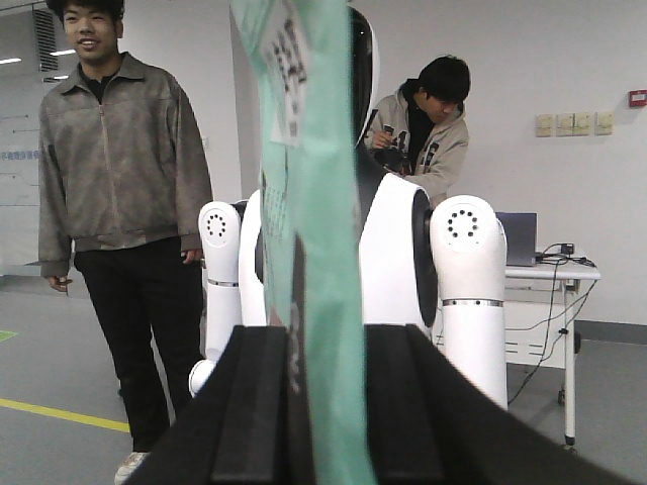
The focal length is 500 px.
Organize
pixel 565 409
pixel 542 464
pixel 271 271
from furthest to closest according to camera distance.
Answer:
pixel 565 409 > pixel 271 271 > pixel 542 464

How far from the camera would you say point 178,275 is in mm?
1840

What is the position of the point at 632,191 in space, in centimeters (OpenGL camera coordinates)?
(185.2, 20.9, -301.8)

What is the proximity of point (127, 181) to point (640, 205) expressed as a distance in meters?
2.878

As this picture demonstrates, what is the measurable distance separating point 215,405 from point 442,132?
243.4 cm

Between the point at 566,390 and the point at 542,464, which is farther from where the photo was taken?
the point at 566,390

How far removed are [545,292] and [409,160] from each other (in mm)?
892

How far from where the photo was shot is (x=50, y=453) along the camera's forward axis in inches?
86.23

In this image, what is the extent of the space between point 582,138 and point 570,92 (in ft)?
0.955

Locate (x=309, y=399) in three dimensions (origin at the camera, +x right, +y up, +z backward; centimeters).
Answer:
(-0.2, -2.9, -8.2)

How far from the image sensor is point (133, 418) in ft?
6.696

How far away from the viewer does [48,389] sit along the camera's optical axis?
2.796 metres

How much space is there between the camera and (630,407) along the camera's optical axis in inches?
94.59

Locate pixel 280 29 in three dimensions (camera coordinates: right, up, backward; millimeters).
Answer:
(-8, 37, -93)

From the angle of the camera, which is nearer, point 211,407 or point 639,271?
point 211,407

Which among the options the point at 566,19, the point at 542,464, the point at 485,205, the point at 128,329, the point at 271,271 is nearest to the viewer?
the point at 542,464

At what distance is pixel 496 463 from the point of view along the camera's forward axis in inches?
2.68

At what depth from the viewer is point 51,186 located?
1762mm

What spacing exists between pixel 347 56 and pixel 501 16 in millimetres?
3487

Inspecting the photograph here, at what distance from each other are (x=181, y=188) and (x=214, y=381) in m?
1.788

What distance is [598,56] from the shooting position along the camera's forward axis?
116.94 inches

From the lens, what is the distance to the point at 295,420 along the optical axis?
3.34 inches

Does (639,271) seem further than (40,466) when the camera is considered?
Yes
